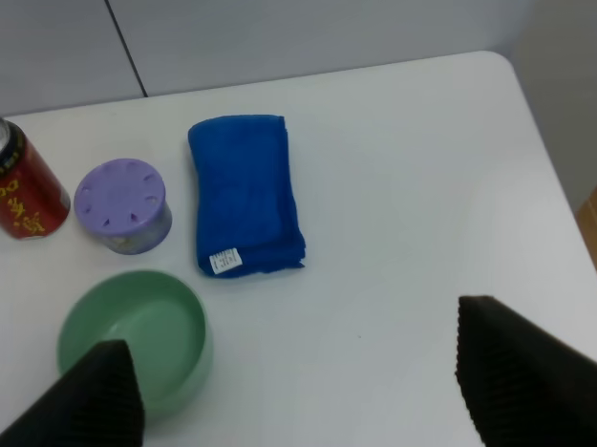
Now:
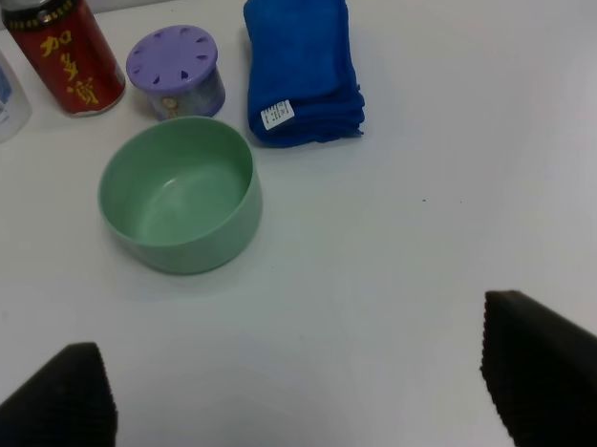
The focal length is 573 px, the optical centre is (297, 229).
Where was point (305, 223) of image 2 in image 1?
[255, 365]
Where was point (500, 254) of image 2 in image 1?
[429, 398]
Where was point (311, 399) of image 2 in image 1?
out of view
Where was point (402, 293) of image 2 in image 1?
[345, 441]
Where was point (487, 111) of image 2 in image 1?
[416, 240]
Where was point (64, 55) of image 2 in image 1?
[11, 200]
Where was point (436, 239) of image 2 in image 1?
[373, 382]
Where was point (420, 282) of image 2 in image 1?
[361, 429]
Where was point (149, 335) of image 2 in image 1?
out of view
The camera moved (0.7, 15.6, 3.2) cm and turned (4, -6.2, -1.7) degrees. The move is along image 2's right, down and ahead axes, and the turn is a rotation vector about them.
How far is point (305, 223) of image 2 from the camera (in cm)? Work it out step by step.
In image 1: (255, 365)
Lens distortion: small
Corrected for the turn = (255, 365) rotated by (-4, 6.2, 1.7) degrees = (312, 407)
Shift in y = 407 - 223 = 184 px
Pixels from centre = 407 - 229 = 178 px
Depth = (focal length × move down - pixels from centre × move ahead) / shift = (573 × 15.6 - 178 × 3.2) / 184 = (8938.8 - 569.6) / 184 = 8369.2 / 184 = 45.5 cm
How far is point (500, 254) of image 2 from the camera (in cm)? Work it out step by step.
In image 1: (429, 398)
Lens distortion: small
Corrected for the turn = (429, 398) rotated by (-4, 6.2, 1.7) degrees = (494, 454)
Shift in y = 454 - 254 = 200 px
Pixels from centre = 454 - 229 = 225 px
Depth = (focal length × move down - pixels from centre × move ahead) / shift = (573 × 15.6 - 225 × 3.2) / 200 = (8938.8 - 720) / 200 = 8218.8 / 200 = 41.1 cm
